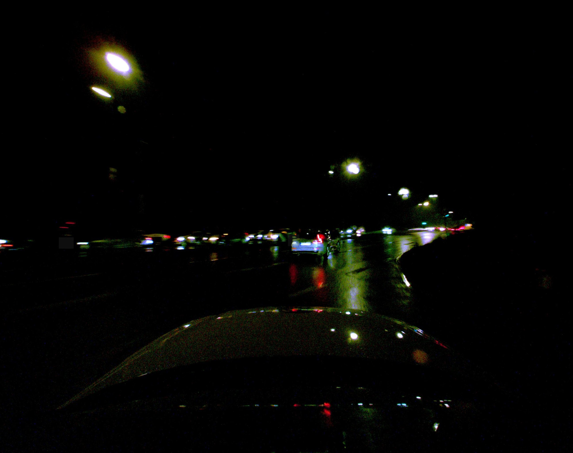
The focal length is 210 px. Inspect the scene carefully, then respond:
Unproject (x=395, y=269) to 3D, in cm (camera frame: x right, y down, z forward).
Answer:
(376, 155, 771)

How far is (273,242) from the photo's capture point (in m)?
19.4

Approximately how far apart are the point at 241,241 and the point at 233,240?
0.97 metres

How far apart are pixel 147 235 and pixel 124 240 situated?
1.86 meters

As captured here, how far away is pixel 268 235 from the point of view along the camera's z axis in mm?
22609

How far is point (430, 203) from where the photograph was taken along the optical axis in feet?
56.2

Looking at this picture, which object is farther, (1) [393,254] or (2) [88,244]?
(2) [88,244]

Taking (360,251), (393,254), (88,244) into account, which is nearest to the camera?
(393,254)

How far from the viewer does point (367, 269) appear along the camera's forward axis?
7571 mm

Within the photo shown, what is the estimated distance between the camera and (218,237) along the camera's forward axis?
58.4 feet

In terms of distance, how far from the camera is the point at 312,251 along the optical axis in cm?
970

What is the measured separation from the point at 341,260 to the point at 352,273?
2594 millimetres

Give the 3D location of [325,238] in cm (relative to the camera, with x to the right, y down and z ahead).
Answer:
(171, 67, 1058)

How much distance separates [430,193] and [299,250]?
13526 mm

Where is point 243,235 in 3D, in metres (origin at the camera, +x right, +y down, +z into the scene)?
(-4.34, 0.95, 19.58)

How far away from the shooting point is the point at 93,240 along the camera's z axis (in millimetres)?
16933

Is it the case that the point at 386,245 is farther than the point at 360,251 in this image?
Yes

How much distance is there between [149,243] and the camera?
19837mm

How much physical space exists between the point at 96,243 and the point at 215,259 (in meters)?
13.5

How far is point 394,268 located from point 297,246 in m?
4.20

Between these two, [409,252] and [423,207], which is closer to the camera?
[409,252]

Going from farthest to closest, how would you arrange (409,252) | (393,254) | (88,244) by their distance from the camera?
(88,244)
(393,254)
(409,252)

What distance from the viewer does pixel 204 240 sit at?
18.0 meters
